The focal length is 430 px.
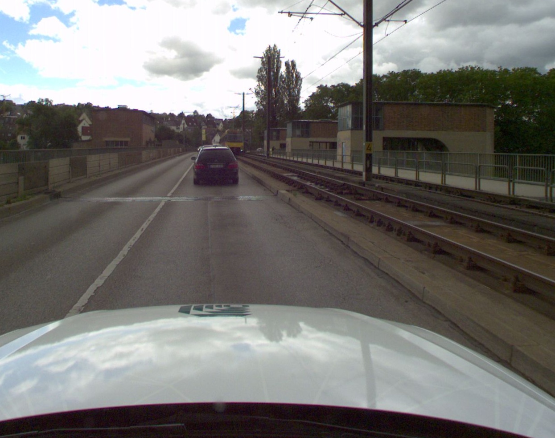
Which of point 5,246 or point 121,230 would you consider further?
point 121,230

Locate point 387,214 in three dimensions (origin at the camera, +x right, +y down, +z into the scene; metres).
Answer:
(2.11, -0.14, 9.27)

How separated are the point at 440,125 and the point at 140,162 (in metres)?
26.2

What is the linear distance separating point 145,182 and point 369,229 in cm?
1175

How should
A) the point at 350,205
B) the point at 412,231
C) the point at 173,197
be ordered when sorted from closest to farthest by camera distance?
the point at 412,231, the point at 350,205, the point at 173,197

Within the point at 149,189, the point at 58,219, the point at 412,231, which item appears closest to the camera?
the point at 412,231

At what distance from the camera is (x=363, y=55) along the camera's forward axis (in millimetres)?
14942

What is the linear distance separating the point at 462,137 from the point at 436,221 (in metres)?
35.0

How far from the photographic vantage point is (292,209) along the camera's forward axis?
10.1 m

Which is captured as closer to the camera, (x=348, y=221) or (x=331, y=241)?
(x=331, y=241)

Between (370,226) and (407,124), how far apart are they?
33.9m

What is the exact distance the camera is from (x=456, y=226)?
26.6 ft

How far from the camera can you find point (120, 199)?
11378mm

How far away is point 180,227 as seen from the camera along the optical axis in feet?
25.4

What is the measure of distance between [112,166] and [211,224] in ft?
49.4

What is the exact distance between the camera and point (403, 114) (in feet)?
129

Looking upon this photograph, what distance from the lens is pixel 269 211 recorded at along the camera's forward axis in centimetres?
983

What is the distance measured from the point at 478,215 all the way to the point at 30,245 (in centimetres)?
732

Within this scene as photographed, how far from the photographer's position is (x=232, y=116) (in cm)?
6532

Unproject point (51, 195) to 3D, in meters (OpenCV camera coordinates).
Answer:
(-6.41, -0.59, 11.47)

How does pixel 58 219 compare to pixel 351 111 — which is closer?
pixel 58 219

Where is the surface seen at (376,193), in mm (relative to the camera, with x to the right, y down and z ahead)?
(2567, -751, 12379)

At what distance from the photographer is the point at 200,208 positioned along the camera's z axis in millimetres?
10205
